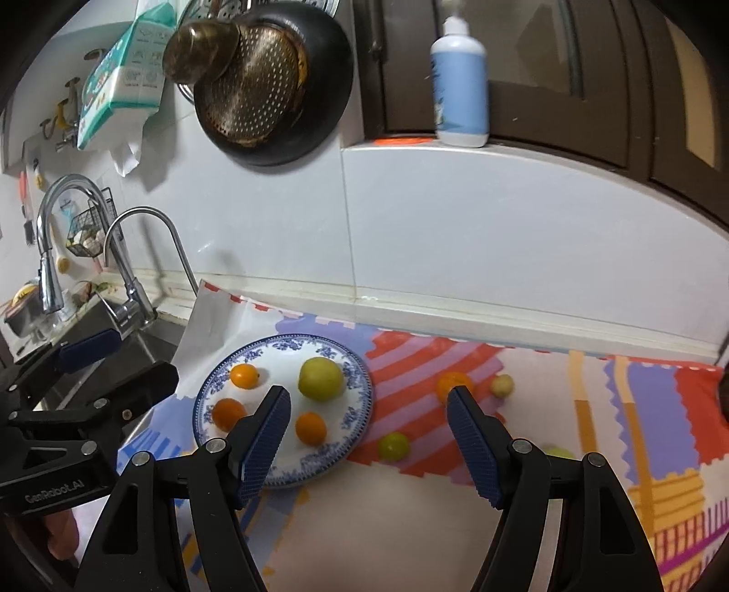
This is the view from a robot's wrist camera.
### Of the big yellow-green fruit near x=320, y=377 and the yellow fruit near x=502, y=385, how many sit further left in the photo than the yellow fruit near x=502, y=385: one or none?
One.

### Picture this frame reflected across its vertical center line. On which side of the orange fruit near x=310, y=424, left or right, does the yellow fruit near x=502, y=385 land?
Left.

